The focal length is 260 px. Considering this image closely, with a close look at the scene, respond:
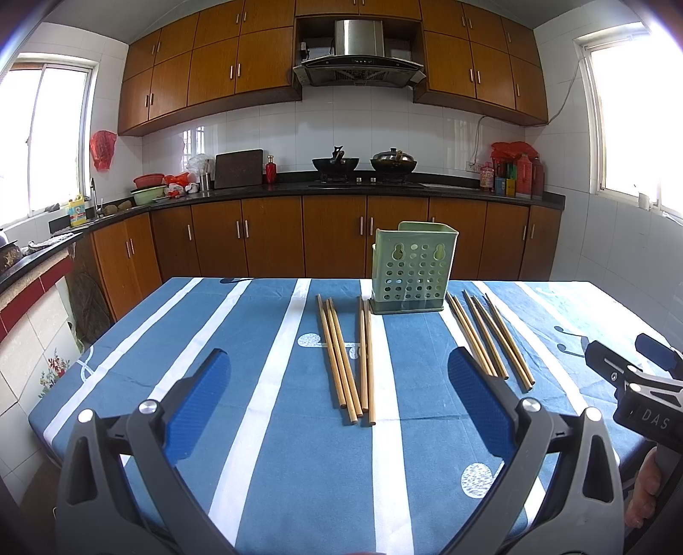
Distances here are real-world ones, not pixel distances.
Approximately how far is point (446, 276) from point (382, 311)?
12.2cm

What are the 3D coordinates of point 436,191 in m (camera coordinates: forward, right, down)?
(1.431, 0.575, -0.521)

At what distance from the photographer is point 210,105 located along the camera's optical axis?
1.45 m

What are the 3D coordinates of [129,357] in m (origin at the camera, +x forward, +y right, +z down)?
(0.283, -0.315, 0.117)

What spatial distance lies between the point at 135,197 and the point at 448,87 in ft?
8.45

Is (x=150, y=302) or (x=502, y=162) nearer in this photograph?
(x=150, y=302)

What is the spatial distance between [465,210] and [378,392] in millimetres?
1502

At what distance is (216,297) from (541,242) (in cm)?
204.8

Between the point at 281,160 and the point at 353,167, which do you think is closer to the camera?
the point at 353,167

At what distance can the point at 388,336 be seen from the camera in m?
0.37

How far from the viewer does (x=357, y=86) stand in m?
1.65

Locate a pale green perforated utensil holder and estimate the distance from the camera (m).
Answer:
(412, 267), 0.398 m

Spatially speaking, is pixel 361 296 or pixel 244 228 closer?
pixel 361 296

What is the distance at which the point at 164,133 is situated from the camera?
1741 millimetres

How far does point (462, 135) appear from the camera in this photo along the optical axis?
1768 mm

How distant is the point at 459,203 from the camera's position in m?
1.45

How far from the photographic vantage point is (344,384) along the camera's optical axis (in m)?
0.28

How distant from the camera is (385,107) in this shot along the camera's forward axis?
5.617 feet
